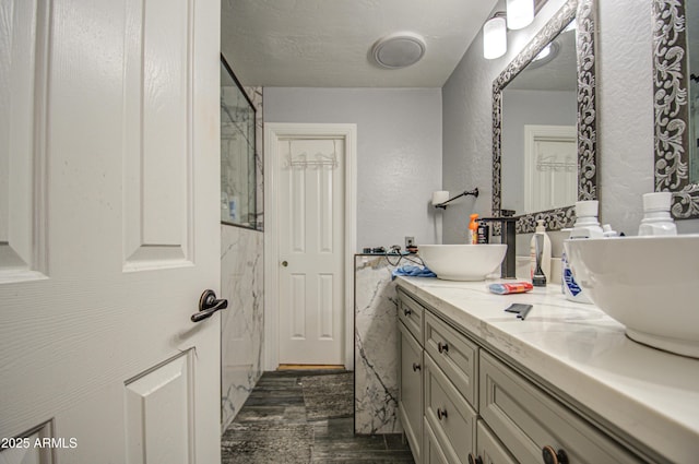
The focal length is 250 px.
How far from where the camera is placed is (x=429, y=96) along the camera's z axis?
2.10 m

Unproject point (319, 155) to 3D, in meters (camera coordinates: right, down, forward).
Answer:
(-0.26, -0.67, 2.19)

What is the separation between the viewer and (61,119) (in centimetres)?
35

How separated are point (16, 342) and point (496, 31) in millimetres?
1775

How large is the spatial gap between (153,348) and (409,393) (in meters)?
1.06

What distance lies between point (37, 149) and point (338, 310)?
2030mm

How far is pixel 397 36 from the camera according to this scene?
156 centimetres

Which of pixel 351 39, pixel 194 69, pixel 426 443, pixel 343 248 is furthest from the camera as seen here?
pixel 343 248

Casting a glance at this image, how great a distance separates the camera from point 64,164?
0.35 meters

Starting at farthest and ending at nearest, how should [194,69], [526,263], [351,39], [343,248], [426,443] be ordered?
[343,248] > [351,39] > [526,263] > [426,443] > [194,69]

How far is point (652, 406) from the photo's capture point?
222 millimetres

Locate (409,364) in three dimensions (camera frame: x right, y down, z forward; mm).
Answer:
(271, 602, 1142)

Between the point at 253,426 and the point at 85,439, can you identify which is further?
the point at 253,426

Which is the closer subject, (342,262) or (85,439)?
(85,439)

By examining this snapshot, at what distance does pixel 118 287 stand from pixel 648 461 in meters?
0.71

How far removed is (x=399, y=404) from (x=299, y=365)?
42.7 inches

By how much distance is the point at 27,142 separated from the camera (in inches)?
12.8

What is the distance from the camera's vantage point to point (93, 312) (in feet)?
1.23

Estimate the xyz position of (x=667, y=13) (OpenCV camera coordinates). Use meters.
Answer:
(0.78, -0.53, 0.61)

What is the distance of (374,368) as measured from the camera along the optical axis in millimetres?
1364

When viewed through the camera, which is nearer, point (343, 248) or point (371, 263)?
point (371, 263)

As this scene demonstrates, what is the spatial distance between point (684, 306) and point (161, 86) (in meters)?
0.87

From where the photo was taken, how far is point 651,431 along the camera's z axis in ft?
0.72
